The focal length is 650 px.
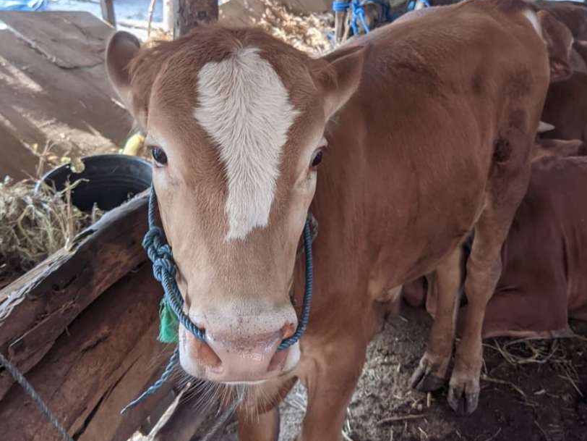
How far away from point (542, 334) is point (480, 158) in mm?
1315

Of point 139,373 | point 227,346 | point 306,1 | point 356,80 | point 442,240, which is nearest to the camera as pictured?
point 227,346

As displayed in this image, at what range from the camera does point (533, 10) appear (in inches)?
130

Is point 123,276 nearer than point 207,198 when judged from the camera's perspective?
No

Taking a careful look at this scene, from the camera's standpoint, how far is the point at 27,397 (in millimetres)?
1637

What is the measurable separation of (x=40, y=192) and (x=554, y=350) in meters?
2.89

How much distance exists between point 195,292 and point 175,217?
203mm

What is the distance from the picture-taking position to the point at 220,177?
137cm

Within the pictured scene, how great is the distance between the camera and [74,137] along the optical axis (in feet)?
16.7

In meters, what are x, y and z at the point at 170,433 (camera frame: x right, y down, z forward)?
(-0.49, 0.85, 2.58)

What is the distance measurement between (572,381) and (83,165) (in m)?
2.77

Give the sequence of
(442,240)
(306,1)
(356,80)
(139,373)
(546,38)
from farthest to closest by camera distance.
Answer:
1. (306,1)
2. (546,38)
3. (442,240)
4. (139,373)
5. (356,80)

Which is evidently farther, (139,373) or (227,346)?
(139,373)

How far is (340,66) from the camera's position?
68.0 inches

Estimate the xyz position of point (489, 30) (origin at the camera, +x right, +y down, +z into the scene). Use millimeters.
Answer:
(859, -832, 2825)

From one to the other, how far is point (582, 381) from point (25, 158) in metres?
3.90

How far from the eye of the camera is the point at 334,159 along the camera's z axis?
2.07m

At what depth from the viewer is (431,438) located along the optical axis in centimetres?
303

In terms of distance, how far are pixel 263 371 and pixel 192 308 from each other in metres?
0.20

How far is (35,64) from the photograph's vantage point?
563 cm

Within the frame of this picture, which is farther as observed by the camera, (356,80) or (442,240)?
(442,240)

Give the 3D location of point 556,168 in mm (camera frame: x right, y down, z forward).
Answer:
(1587, -314, 3854)

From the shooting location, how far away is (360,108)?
2.23m
